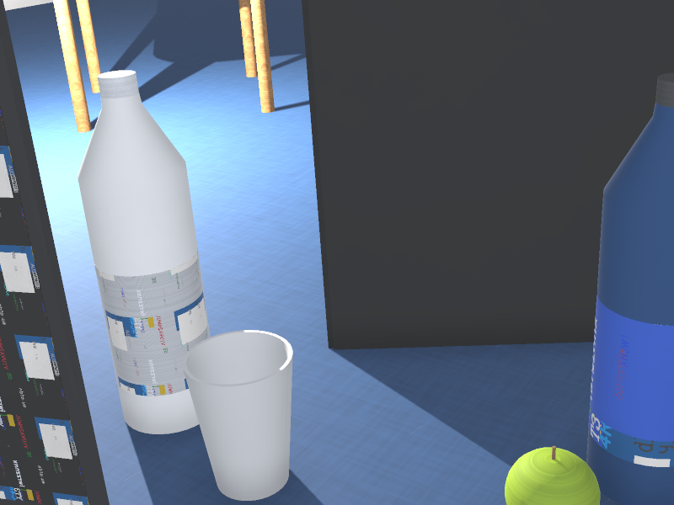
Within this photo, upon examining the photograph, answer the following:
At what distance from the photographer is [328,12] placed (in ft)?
2.45

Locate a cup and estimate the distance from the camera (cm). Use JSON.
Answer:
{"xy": [243, 410], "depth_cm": 62.8}

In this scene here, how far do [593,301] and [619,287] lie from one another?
0.882 feet

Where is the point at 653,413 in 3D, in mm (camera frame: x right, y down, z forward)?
(221, 113, 601)

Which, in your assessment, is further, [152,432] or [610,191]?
[152,432]

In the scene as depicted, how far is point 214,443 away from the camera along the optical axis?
65.3 cm

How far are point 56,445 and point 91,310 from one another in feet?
1.62

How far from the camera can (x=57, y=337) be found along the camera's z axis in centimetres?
48.9

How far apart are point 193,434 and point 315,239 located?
44.5 cm

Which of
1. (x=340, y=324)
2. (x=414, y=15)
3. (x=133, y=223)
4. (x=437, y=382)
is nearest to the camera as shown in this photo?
(x=133, y=223)

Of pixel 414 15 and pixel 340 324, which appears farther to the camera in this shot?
pixel 340 324

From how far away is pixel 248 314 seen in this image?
0.97 m

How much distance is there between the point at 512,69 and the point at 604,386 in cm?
29.4

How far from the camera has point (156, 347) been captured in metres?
0.73

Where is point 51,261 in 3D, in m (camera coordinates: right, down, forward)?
(-0.156, 0.005, 0.471)

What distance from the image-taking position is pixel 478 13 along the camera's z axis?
740 millimetres

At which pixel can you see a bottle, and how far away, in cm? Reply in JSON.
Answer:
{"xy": [143, 257], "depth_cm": 69.6}

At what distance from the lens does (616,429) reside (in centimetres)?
62.3

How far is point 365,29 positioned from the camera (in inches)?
29.53
